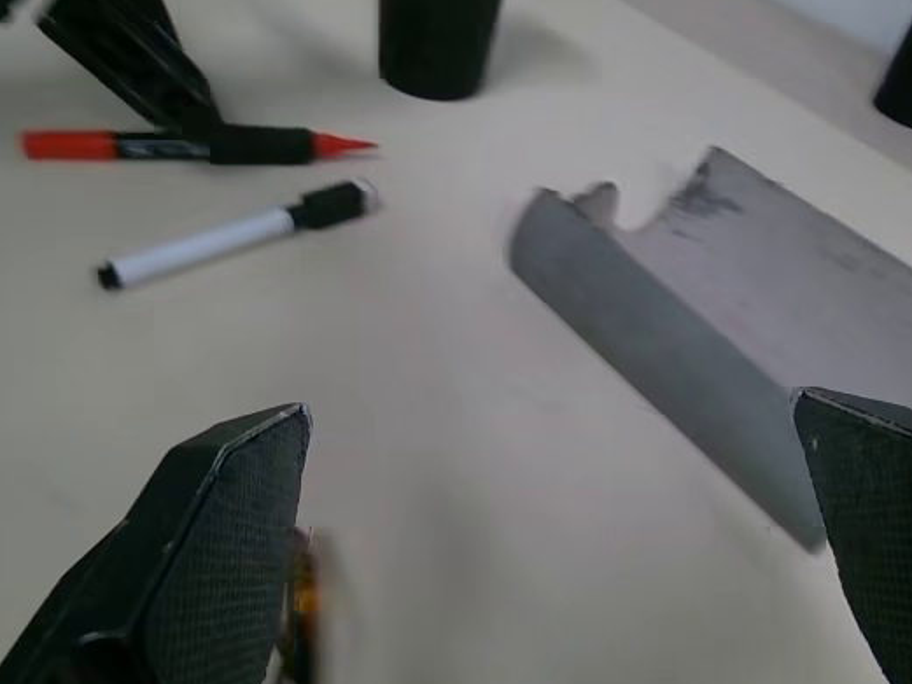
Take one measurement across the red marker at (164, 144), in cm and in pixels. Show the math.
Real span ≈ 13.5 cm
Endpoints: (21, 144), (373, 144)
Span in the image = 373 - 21 = 352 px
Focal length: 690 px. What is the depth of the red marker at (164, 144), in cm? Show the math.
Depth = focal length × real span / span in the image = 690 × 13.5 / 352 = 26.5 cm
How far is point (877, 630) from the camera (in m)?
0.081
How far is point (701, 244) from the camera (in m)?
0.299
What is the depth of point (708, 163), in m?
0.294
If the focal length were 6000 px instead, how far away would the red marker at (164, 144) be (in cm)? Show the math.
Depth = focal length × real span / span in the image = 6000 × 13.5 / 352 = 230.1 cm
